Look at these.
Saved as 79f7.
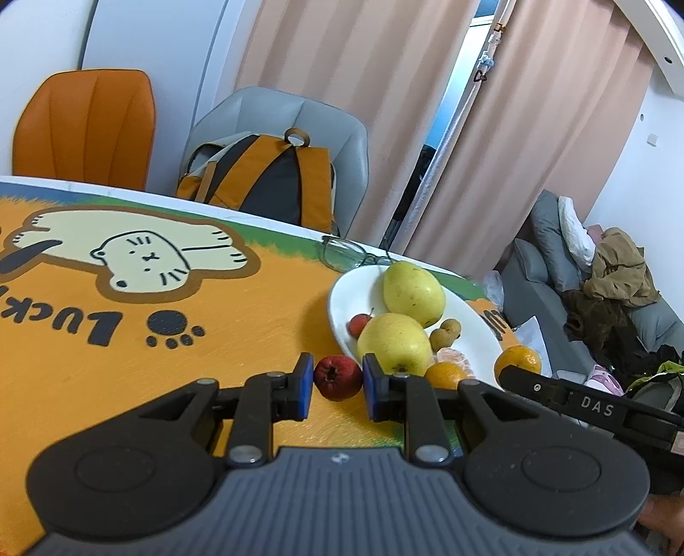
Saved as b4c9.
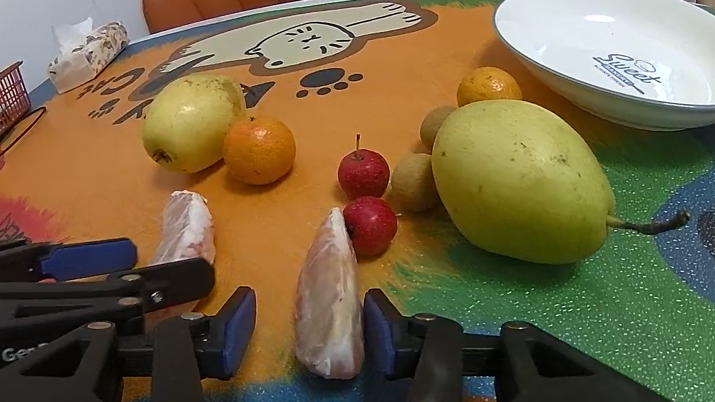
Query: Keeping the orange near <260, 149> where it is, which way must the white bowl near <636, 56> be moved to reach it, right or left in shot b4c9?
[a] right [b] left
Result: b
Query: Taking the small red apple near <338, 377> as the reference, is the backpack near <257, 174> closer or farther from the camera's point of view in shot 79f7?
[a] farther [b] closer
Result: a
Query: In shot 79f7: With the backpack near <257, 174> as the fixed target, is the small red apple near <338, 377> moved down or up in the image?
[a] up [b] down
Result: a
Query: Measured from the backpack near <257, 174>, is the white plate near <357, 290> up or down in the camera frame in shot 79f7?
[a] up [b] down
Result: b
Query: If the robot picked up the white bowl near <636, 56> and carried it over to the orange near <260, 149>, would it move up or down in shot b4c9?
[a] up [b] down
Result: b
